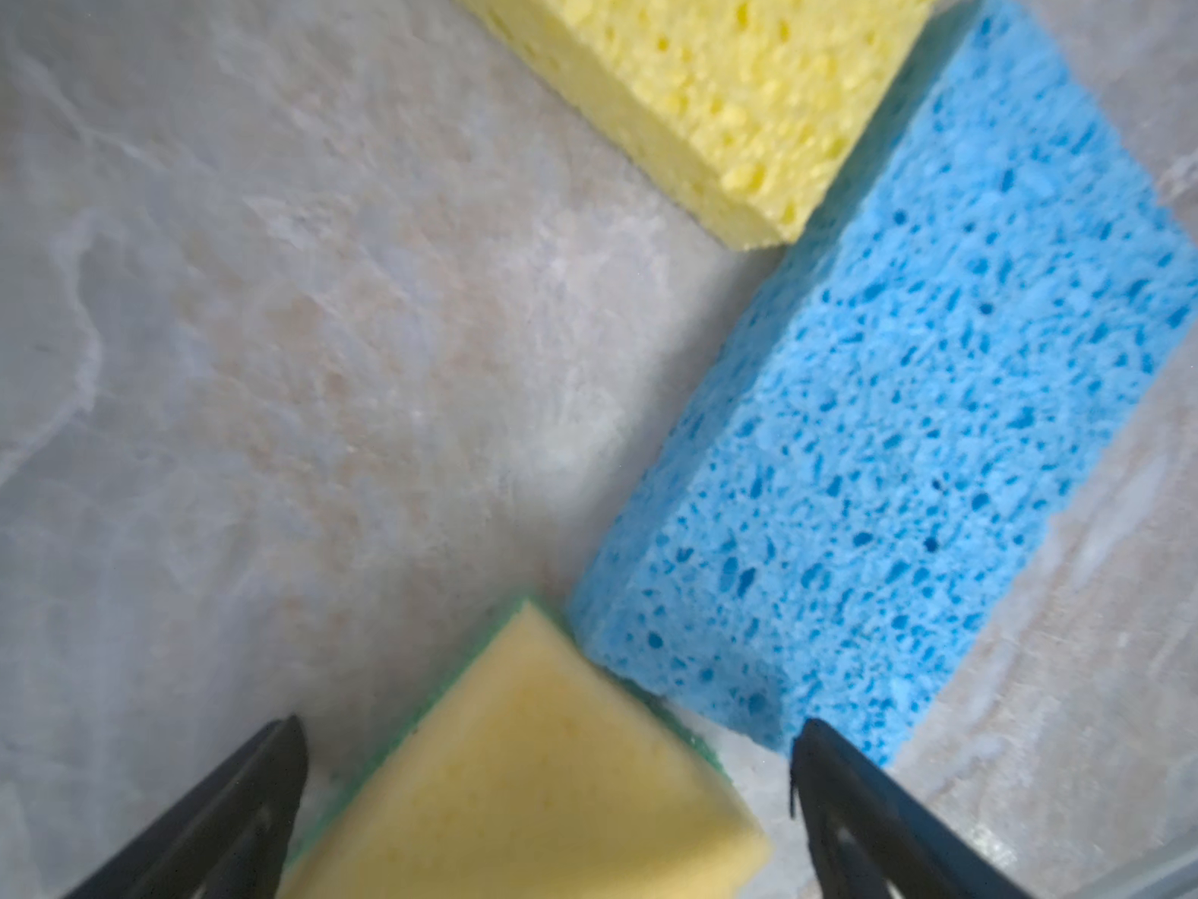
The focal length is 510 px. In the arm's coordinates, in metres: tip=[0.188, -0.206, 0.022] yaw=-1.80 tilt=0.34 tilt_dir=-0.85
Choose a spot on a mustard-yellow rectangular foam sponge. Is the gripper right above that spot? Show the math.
Mustard-yellow rectangular foam sponge: pixel (514, 802)
Where the gripper would land: (548, 740)
Error right in the image ≈ -0.008 m
Error up in the image ≈ -0.003 m
Image right, in the arm's axes = (cos(yaw), sin(yaw)) = (cos(-1.80), sin(-1.80)) = (-0.227, -0.974)
Image up, in the arm's axes = (-sin(yaw), cos(yaw)) = (0.974, -0.227)
Move = error right × image right + error up × image up = -0.008 × (-0.227, -0.974) + (-0.003) × (0.974, -0.227) = (-0.001, 0.008) m
Goal = tip + move = (0.188, -0.206) + (-0.001, 0.008) = (0.187, -0.198) m
Length of the move = √((-0.001)² + 0.008²) = 0.008 m
Lined up (within 0.02 m)? 0.008 < 0.02, so yes
